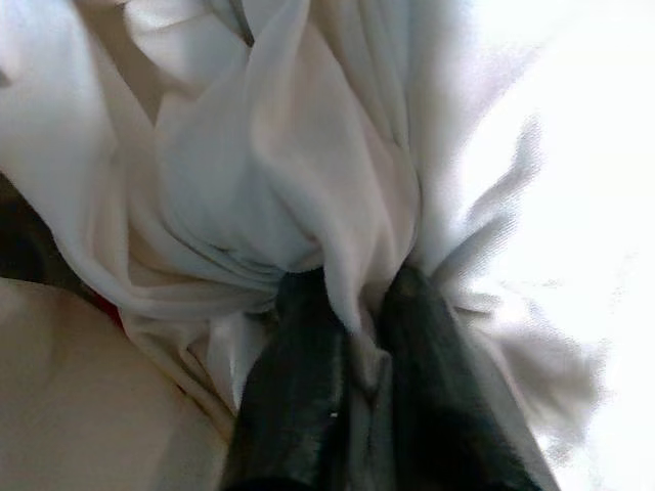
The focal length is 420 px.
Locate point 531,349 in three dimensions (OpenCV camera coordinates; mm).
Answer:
(44, 23, 88)

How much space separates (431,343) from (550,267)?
4.0 cm

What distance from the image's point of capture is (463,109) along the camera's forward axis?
2.95 inches

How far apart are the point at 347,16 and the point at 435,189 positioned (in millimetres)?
35

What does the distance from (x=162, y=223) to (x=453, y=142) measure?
6.0 cm

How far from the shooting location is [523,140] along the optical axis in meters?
0.08

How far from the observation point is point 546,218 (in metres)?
0.08

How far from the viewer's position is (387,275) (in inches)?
2.76

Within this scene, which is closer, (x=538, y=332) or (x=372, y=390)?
(x=372, y=390)

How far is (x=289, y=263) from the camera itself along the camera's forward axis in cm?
7.1

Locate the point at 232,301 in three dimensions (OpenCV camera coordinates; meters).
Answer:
(-0.021, 0.013, 0.091)

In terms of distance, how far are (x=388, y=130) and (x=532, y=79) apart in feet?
0.09

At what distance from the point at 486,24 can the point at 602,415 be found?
8.4 cm

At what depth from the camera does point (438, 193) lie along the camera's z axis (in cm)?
8.1

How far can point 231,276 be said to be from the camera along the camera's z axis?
86 mm

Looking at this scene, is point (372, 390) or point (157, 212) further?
point (157, 212)

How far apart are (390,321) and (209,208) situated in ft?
0.13

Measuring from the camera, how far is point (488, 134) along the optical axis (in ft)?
0.25

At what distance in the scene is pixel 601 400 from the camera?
9.0 cm

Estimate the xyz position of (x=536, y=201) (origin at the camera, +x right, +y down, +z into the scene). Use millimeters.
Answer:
(42, -8, 81)
